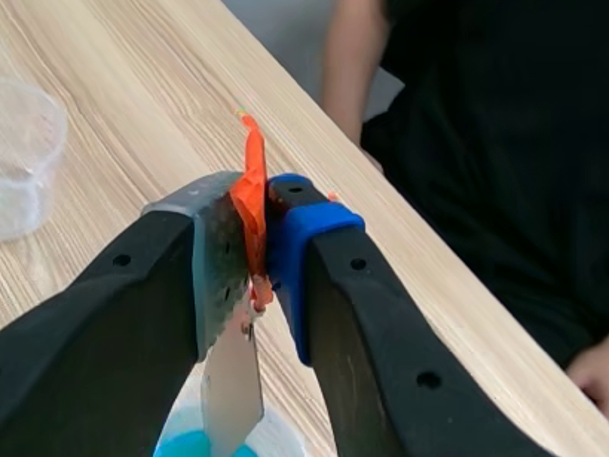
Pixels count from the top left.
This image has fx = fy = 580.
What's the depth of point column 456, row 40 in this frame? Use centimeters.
68.2
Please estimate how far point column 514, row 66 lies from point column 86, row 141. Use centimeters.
45.5
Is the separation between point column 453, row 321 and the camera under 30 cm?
no
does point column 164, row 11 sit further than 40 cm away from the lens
yes
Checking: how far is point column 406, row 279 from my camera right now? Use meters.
0.511
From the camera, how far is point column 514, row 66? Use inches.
24.9
